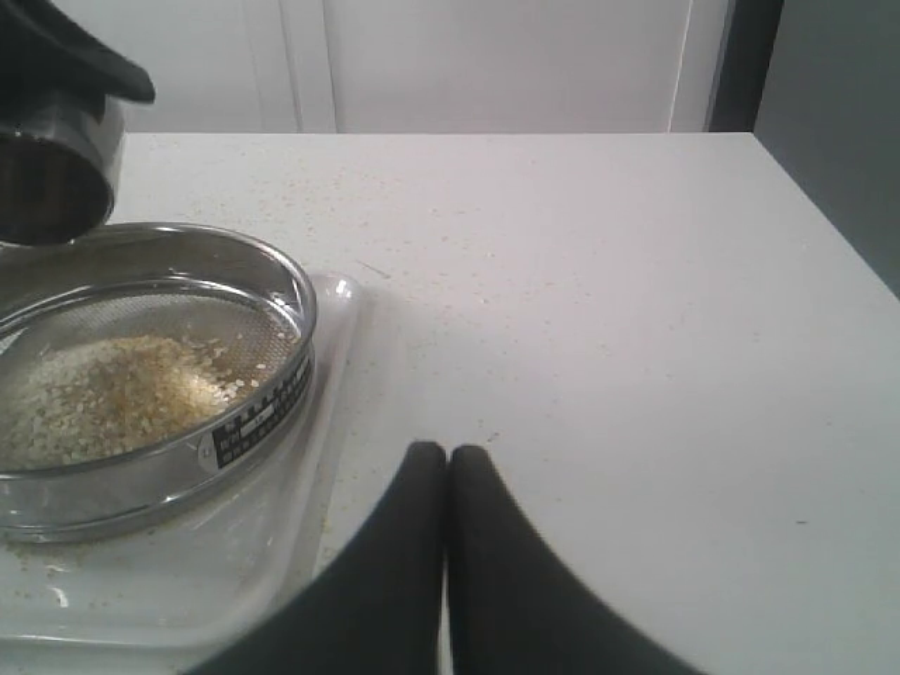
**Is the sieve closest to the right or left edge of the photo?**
left

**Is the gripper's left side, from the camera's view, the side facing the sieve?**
yes

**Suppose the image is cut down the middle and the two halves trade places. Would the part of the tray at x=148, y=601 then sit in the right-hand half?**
yes

